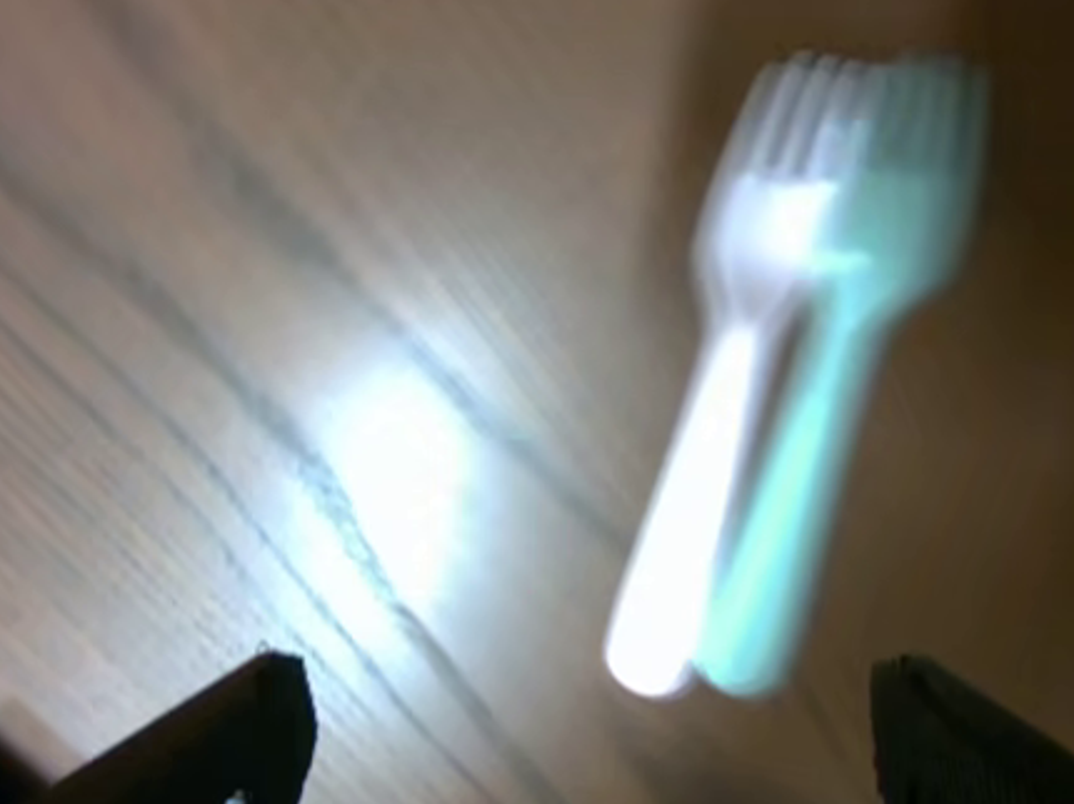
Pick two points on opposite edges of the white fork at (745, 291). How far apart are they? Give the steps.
True size ≈ 16.4 cm
Endpoints: (620, 682), (820, 57)
Apparent size = √((820 - 620)² + (682 - 57)²) = 656 px
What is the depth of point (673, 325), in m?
0.197
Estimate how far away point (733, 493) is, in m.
0.204
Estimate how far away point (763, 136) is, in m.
0.181
